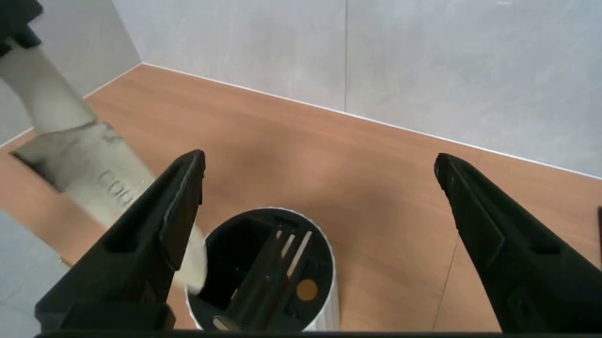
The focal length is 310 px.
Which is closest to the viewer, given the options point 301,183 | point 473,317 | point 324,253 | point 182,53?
point 324,253

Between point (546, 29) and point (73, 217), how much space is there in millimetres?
947

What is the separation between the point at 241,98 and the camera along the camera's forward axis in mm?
896

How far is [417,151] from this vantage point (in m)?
0.677

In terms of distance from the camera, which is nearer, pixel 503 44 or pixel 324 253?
pixel 324 253

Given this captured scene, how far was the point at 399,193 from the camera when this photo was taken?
616mm

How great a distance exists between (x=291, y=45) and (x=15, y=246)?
1019mm

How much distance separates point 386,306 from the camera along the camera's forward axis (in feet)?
1.529

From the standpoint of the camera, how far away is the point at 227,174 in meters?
0.711

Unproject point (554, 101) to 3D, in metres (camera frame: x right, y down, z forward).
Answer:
(0.443, -0.116, 0.521)

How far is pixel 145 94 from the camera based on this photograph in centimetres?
98.6

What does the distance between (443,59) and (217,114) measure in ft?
1.945

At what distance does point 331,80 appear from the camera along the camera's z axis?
73.1 cm

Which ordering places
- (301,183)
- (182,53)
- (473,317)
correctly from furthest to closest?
(182,53), (301,183), (473,317)

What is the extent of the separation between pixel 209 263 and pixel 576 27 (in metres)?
0.601

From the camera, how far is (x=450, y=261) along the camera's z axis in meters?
0.507

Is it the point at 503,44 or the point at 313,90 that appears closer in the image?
the point at 503,44

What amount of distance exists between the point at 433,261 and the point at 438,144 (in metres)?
0.282

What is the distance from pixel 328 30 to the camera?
0.645 m

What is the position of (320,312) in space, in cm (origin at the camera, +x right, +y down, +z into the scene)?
(2.0, 12.9, 27.4)

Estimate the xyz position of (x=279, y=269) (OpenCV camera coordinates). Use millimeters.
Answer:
(-19, 102, 308)

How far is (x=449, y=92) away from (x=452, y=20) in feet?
0.456

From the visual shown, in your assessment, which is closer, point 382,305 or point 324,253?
point 324,253
